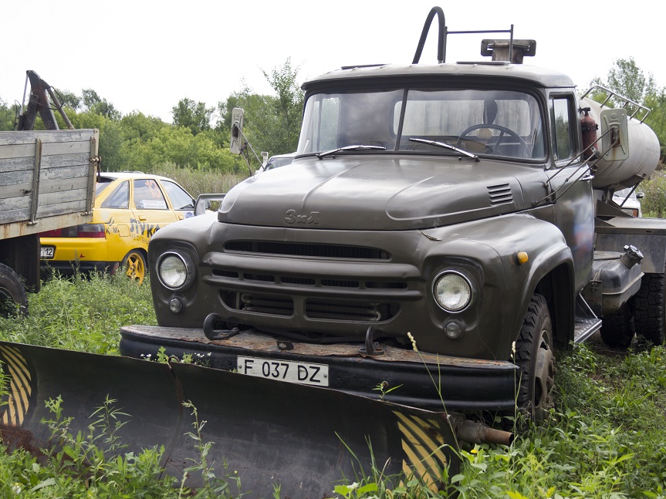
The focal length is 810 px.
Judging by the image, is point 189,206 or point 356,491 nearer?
point 356,491

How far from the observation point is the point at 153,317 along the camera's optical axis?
24.3ft

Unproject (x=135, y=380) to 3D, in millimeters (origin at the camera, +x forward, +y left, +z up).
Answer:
(4106, 1000, -664)

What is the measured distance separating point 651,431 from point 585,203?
1.79m

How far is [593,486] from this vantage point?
3292 millimetres

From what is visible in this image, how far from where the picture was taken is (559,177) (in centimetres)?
533

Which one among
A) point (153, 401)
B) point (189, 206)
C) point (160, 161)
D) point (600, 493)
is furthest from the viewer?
point (160, 161)

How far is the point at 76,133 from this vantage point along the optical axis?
7.90 metres

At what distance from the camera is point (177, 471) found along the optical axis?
3.82m

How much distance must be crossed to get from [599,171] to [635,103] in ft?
3.32

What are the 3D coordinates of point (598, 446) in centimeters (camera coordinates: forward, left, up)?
(398, -130, -97)

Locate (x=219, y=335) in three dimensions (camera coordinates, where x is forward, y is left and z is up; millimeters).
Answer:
(4310, 603, -459)

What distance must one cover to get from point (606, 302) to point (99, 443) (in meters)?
3.85

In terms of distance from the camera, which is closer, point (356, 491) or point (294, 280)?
point (356, 491)

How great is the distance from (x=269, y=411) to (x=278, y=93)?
20627 mm

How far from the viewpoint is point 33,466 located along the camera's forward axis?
12.6 ft

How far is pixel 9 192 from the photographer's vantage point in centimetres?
699

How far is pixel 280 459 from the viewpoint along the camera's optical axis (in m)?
3.74

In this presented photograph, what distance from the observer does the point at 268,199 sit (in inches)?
172

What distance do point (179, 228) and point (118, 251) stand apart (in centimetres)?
568

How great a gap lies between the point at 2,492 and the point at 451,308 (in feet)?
7.34

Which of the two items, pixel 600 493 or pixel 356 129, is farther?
pixel 356 129

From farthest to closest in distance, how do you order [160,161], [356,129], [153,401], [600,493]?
[160,161] > [356,129] > [153,401] > [600,493]
